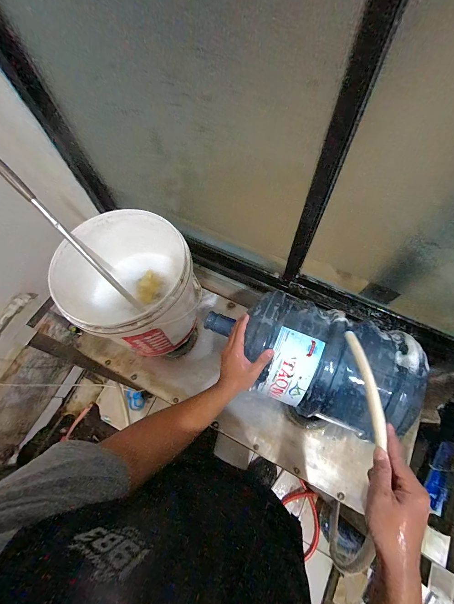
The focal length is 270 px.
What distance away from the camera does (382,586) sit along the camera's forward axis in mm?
306

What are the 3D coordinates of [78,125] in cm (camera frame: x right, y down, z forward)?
(-38.4, -45.6, 71.2)

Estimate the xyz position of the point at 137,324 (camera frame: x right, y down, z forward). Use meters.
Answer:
(-0.183, 0.047, 0.553)

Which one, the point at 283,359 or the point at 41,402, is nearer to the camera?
the point at 283,359

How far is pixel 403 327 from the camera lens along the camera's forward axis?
77.9 centimetres

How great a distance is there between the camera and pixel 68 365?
4.366ft

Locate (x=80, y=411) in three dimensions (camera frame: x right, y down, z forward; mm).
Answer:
(-776, 587, 1413)

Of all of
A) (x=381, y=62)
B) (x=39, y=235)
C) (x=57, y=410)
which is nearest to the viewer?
(x=381, y=62)

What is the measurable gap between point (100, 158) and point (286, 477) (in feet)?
4.804

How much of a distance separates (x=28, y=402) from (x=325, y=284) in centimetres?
135.0

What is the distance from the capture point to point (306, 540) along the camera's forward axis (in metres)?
1.127

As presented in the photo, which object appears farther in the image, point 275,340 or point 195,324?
point 195,324

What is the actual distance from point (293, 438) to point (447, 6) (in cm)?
106.4

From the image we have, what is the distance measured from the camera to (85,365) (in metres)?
1.418

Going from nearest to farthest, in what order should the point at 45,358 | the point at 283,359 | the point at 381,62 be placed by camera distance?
the point at 381,62, the point at 283,359, the point at 45,358

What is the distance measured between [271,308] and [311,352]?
12.4 cm

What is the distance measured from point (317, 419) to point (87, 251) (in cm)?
75.1

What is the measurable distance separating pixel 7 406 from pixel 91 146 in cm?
108.8

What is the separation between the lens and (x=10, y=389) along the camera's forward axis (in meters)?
1.103

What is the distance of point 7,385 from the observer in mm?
1088

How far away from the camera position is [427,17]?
25.72 inches

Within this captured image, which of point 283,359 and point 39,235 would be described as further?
point 39,235

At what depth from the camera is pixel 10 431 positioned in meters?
1.167
